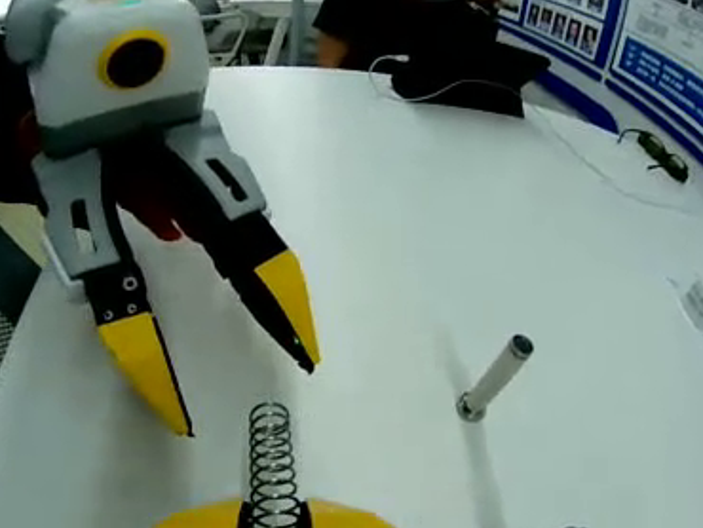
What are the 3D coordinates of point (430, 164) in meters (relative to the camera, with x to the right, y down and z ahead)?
(0.081, -0.100, 0.390)

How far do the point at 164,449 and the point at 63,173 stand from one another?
0.420 ft

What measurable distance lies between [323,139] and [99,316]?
31.9 cm

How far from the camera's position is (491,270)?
28.1 centimetres

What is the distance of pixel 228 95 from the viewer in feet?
1.520

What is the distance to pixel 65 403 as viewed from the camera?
0.153 m

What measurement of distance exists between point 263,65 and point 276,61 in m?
0.076

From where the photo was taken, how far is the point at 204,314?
0.691 ft

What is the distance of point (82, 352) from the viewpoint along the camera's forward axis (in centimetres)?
17.6

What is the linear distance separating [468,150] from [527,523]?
379mm

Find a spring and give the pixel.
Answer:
(274,464)

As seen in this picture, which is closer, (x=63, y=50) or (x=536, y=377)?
(x=63, y=50)

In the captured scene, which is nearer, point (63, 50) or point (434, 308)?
point (63, 50)

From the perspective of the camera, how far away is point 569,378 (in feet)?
0.725

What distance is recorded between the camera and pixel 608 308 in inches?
11.03

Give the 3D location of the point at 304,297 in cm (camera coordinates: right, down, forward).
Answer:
(-1.9, 1.3, 16.0)

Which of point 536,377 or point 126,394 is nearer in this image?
point 126,394

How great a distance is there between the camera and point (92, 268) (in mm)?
118
